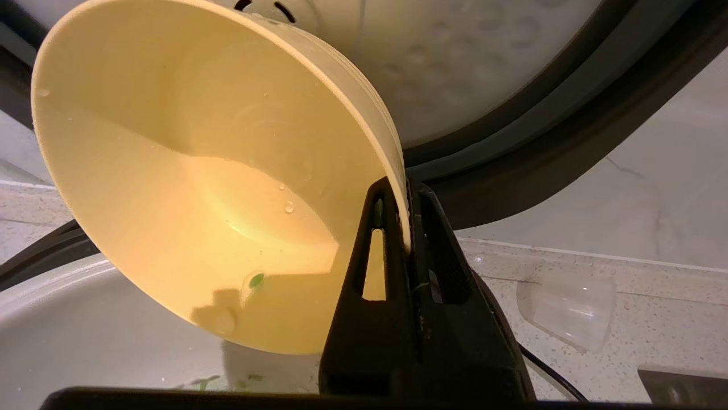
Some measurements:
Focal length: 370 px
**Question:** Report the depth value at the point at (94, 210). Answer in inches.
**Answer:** 6 in

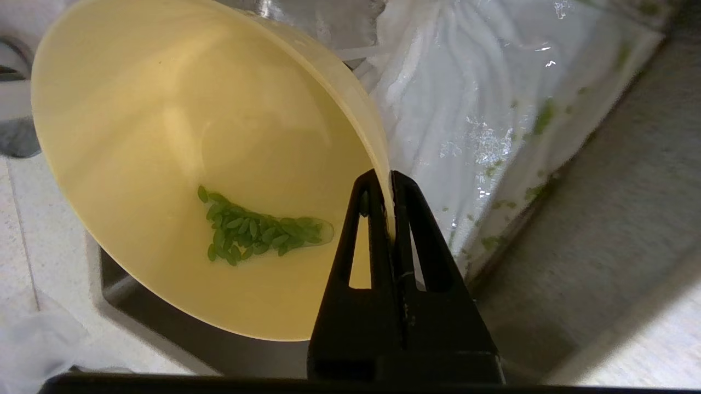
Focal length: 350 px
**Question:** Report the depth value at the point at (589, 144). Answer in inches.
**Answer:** 12 in

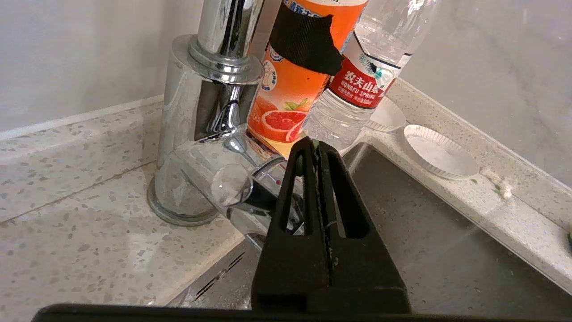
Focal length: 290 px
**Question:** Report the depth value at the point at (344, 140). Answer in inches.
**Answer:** 14 in

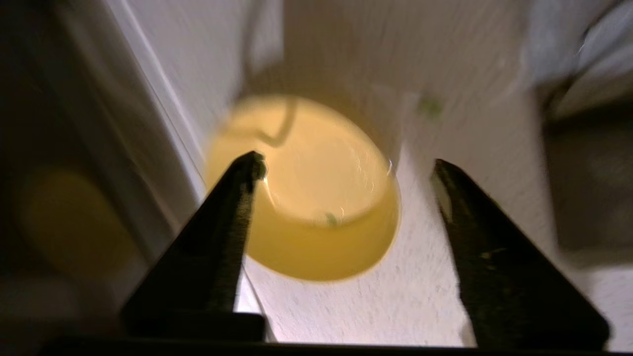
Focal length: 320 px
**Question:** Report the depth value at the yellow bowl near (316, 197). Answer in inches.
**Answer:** 9 in

